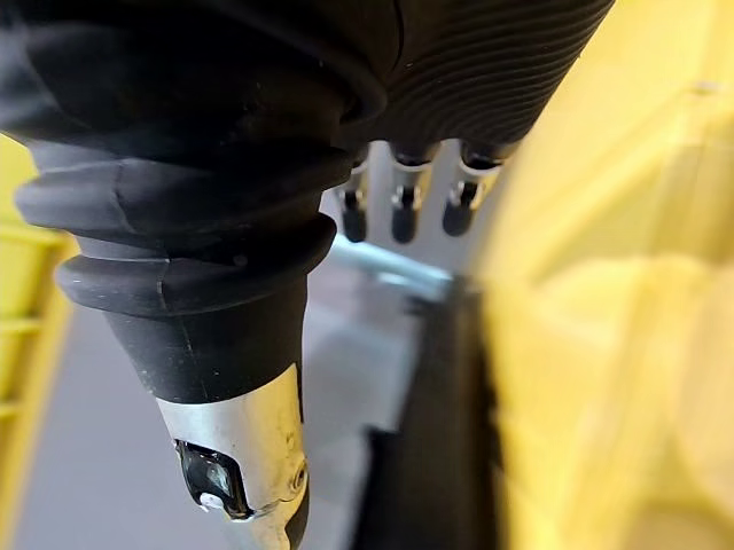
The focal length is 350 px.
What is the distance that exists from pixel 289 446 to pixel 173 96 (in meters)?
0.084

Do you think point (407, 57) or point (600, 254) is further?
point (600, 254)

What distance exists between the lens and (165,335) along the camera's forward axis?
70 mm

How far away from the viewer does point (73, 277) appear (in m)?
0.063

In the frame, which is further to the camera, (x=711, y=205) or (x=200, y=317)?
(x=711, y=205)

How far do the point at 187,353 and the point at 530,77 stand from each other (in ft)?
0.309

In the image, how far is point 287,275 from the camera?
0.225 ft

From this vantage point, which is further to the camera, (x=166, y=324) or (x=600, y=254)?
(x=600, y=254)

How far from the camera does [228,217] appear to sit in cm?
5.5

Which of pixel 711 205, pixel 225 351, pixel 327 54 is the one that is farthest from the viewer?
pixel 711 205

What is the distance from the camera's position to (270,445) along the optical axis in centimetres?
8.9

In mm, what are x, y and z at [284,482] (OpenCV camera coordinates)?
(-20, 54, 97)

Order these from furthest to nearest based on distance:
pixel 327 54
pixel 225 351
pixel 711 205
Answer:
1. pixel 711 205
2. pixel 225 351
3. pixel 327 54

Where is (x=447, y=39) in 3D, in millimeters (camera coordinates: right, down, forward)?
(16, -46, 64)

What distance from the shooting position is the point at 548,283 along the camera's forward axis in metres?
0.171

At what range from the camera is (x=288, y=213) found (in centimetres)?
6.5

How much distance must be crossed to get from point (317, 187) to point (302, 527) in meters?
0.112

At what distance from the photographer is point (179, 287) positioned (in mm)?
61

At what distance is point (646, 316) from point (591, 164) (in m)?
0.073

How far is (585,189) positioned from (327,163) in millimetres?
152

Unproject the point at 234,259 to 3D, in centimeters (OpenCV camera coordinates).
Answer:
(-2.2, -0.5, 6.3)

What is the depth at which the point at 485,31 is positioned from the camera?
0.208 feet

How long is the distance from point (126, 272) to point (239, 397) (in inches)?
1.42
